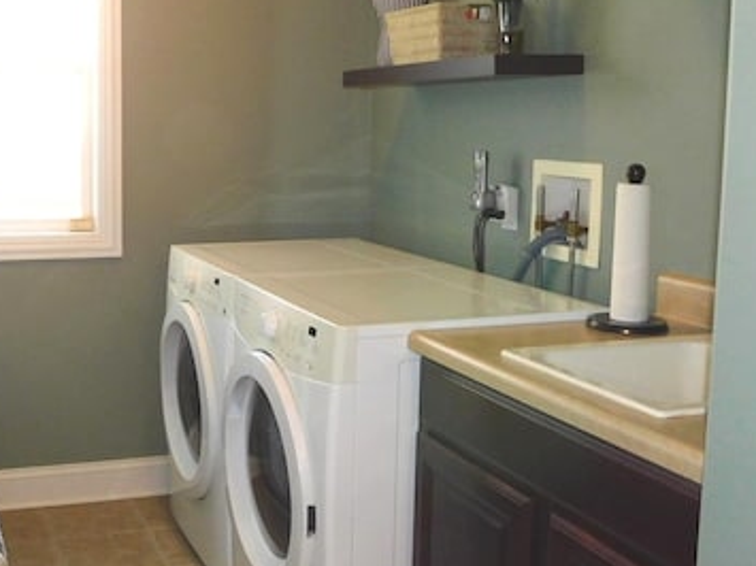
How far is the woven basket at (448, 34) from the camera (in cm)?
261.5
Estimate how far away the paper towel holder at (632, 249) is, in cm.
203.9
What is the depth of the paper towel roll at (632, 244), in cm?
202.0
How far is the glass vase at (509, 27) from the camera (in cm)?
255.5
